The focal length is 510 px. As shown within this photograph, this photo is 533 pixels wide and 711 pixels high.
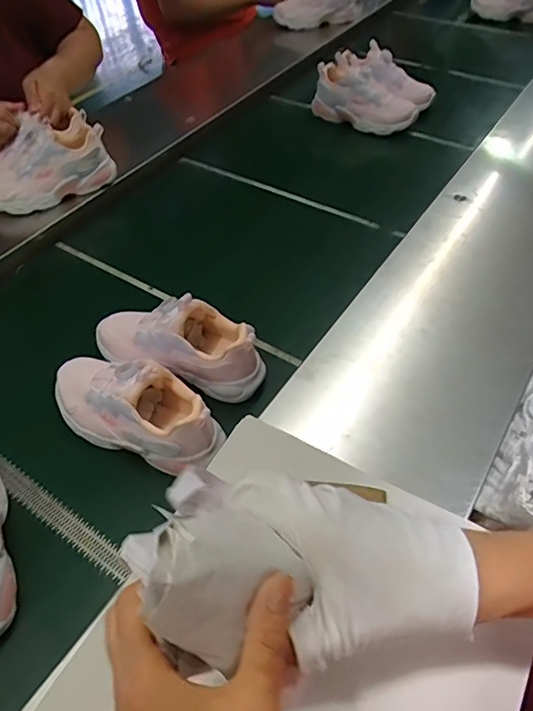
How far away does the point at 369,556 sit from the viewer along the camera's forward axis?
0.824ft

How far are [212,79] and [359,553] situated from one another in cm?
155.0

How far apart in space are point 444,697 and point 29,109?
0.966 metres

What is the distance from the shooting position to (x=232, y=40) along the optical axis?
1.389 metres

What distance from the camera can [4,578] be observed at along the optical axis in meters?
0.486

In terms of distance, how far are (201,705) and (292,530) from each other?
0.084 m

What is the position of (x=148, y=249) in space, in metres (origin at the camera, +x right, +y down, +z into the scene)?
(-0.274, -0.245, 1.192)

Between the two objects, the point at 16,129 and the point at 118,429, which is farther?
the point at 16,129

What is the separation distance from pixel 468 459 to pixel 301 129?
81.2 centimetres

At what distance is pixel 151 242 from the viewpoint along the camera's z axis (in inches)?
46.34

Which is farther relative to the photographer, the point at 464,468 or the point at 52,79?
the point at 52,79

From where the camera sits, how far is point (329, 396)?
593mm

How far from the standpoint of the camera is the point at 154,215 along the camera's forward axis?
1.135 meters

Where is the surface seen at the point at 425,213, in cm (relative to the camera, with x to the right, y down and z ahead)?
(25.5, -22.7, 82.1)

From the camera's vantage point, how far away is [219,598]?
220mm

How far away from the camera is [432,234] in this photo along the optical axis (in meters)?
0.794

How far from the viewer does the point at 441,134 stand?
3.402 feet

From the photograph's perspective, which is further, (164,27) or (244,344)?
(164,27)

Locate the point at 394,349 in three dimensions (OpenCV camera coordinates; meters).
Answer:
(0.158, -0.007, 0.631)

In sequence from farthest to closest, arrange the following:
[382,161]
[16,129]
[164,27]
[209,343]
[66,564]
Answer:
[164,27], [382,161], [16,129], [209,343], [66,564]

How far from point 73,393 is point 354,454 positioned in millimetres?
324

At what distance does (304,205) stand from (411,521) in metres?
0.724

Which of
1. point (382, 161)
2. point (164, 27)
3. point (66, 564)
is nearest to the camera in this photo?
point (66, 564)
